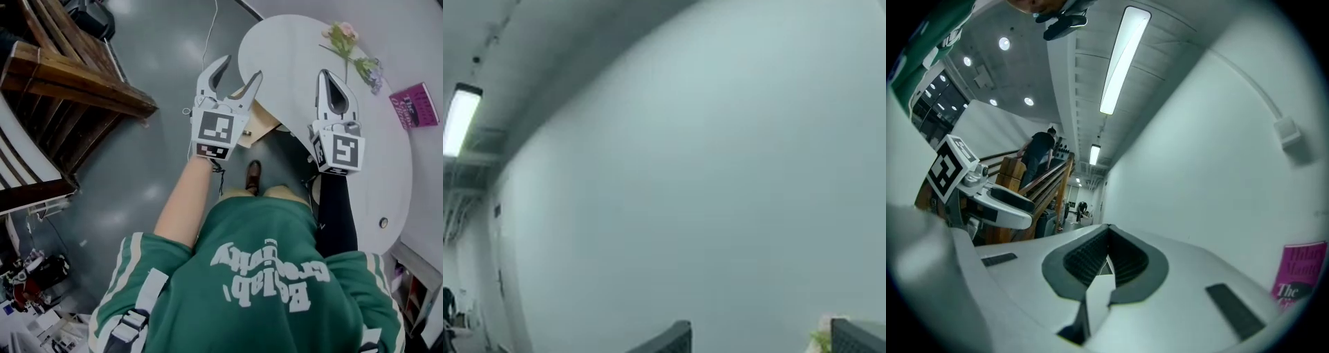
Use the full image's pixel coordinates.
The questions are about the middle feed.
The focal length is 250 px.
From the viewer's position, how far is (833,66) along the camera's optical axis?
608 mm

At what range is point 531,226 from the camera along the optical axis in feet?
6.542

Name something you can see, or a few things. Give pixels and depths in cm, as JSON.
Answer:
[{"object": "white wall", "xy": [776, 116], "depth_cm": 72.5}]

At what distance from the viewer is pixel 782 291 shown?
0.639 meters

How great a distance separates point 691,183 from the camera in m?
0.925

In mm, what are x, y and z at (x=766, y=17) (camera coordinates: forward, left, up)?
(798, -327, 602)

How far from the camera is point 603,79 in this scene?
1455 mm

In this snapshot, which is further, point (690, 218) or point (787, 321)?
point (690, 218)

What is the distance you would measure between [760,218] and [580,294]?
3.917 ft

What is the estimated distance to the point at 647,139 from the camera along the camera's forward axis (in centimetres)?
112.5

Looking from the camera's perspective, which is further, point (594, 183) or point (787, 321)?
point (594, 183)

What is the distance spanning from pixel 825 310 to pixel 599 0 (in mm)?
1903

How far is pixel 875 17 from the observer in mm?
526

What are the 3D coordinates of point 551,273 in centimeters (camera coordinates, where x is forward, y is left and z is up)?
(170.8, 81.0, -63.3)

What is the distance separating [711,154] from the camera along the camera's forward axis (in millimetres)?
879

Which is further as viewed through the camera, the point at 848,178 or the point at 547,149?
the point at 547,149

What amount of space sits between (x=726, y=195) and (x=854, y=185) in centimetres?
41.0

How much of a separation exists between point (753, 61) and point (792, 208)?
1.756 feet
